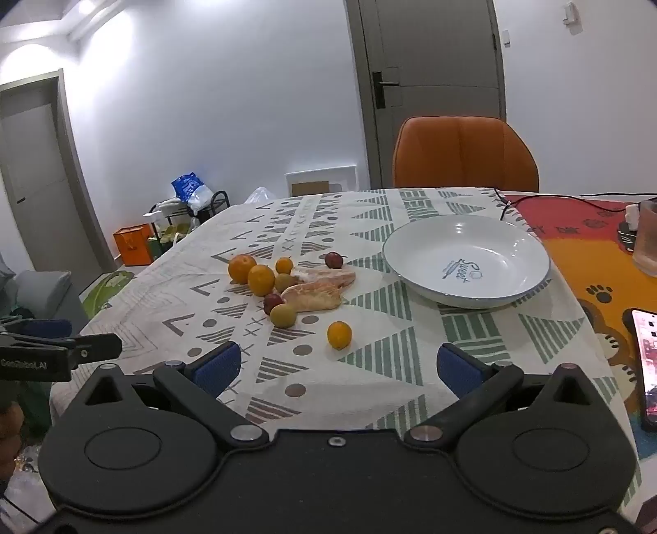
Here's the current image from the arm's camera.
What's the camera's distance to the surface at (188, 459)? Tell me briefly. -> Somewhere near 1.7 inches.
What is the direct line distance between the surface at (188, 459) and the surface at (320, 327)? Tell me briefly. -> Around 10.7 inches.
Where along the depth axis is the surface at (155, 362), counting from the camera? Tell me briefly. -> 11.4 inches, roughly.
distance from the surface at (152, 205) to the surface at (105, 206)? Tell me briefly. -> Looks like 24.3 inches.
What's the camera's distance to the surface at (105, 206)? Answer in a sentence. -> The surface at (105, 206) sits about 85.4 inches away.
